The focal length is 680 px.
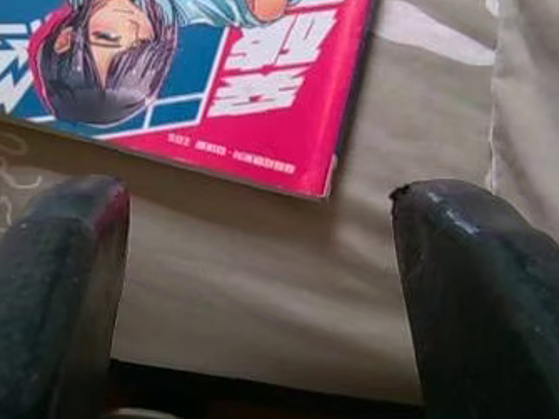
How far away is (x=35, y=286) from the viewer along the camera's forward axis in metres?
0.06

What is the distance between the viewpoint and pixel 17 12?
236 mm

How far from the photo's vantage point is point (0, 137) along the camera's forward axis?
245 mm

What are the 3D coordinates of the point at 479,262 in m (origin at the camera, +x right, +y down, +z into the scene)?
(0.022, 0.006, 0.076)

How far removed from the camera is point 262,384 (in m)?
0.28

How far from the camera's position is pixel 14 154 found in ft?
0.81

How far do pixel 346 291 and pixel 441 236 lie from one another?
0.17 meters

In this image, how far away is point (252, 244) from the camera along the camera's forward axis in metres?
0.25

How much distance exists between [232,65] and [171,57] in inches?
0.92

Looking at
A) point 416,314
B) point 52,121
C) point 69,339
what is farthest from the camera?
point 52,121

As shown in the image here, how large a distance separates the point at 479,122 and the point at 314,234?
0.07m

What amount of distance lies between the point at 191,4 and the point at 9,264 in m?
0.20

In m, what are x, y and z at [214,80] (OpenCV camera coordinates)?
(-0.025, -0.048, 0.246)

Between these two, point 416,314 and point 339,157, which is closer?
point 416,314

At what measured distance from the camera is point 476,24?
260 mm

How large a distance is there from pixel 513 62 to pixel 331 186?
0.249 ft

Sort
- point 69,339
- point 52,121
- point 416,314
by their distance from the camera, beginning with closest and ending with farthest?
point 69,339 < point 416,314 < point 52,121

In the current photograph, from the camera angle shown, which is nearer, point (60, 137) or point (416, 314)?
point (416, 314)

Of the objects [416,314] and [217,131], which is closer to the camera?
[416,314]

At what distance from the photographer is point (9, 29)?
9.23 inches

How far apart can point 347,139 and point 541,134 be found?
6.9 cm

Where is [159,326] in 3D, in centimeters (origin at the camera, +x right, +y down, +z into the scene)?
(-4.9, 4.6, 26.6)

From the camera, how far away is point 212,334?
10.49 inches
